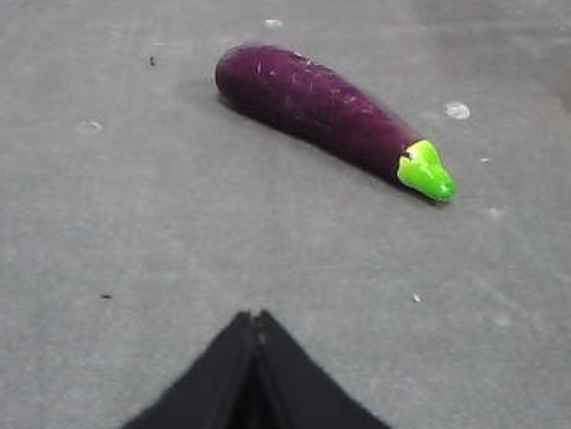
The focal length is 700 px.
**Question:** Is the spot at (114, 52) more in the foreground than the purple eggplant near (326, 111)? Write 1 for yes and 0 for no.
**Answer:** 0

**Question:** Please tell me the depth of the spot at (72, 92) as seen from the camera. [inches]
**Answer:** 17.6 inches

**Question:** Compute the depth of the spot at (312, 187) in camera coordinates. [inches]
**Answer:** 14.7 inches

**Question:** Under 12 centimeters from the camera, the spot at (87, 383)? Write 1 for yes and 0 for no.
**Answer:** 0

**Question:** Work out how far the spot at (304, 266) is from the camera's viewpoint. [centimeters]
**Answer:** 32.2 centimeters

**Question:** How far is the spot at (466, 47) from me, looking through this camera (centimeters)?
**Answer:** 53.9 centimeters

